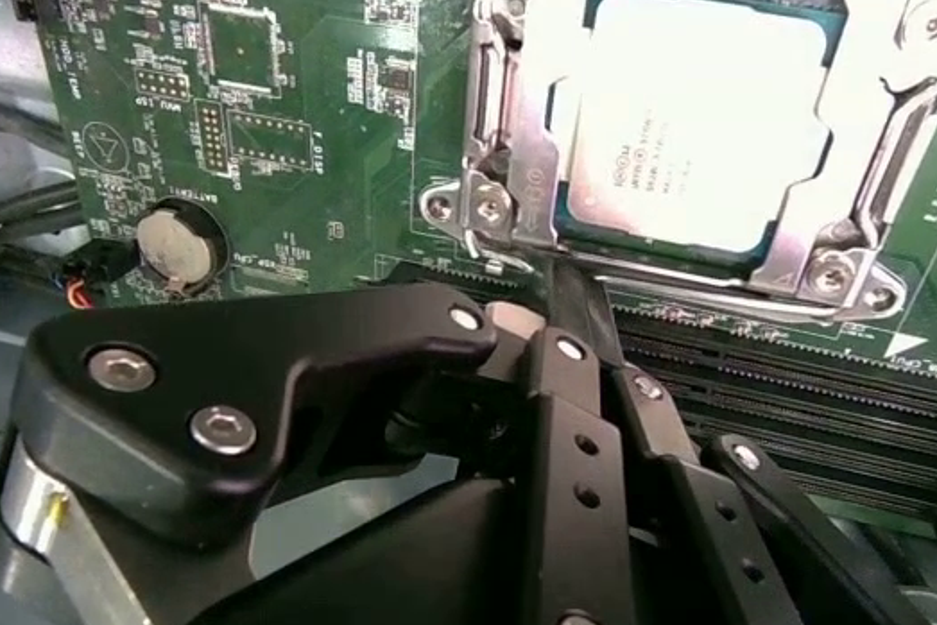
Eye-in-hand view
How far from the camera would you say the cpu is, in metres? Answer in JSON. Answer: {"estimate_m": 0.127}
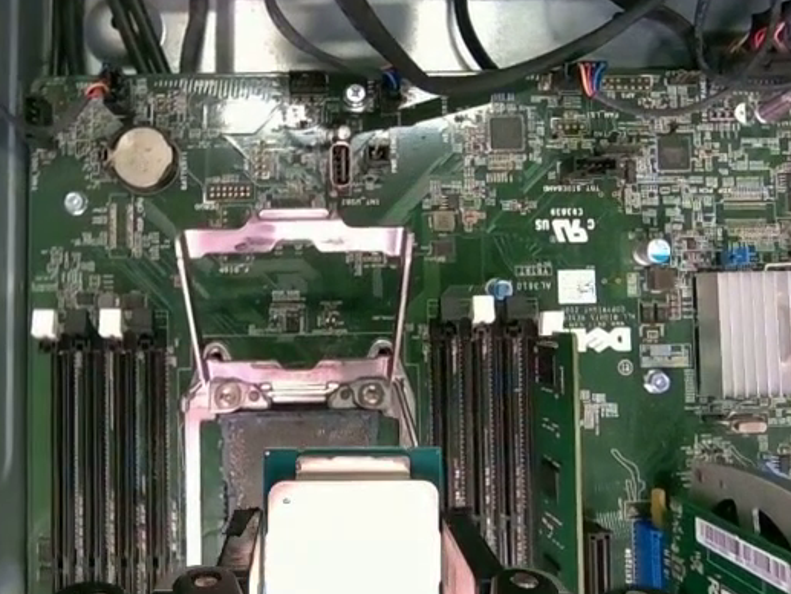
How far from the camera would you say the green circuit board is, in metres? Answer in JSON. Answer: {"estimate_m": 0.207}
